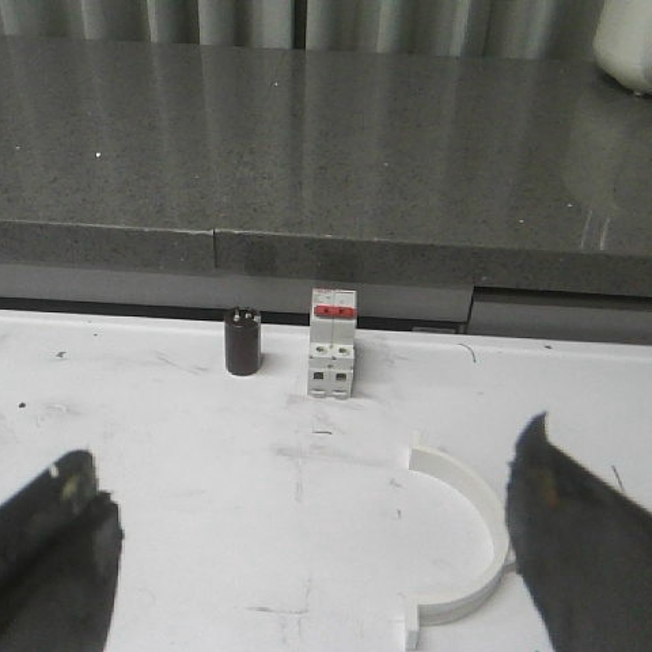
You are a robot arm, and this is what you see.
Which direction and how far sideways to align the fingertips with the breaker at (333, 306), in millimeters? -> 24 mm right
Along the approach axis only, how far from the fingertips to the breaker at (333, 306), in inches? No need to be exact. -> 15 in
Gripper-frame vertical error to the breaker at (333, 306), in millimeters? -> 106 mm down
